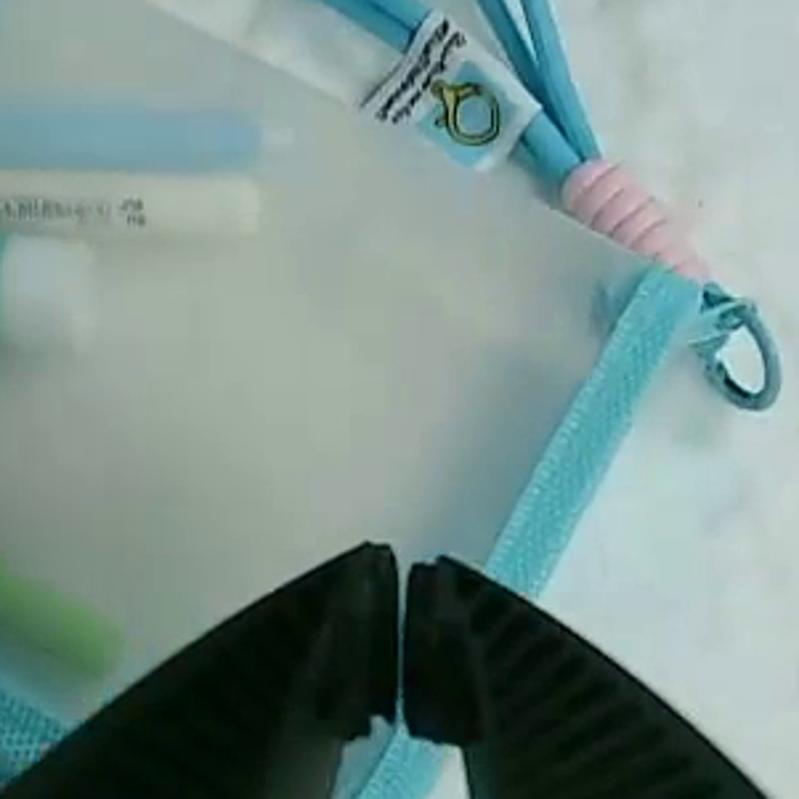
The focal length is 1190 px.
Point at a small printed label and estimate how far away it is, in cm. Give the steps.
Position in the image: (457, 91)
Endpoints: (402, 61), (515, 144)
Size in the image = sqrt((515 - 402)^2 + (144 - 61)^2) = 140 px
True size: about 2.9 cm
Depth = focal length * true size / size in the image = 1190 * 2.9 / 140 = 24.6 cm
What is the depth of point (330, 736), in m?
0.118
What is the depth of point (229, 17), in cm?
24.8
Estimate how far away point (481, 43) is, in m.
0.253
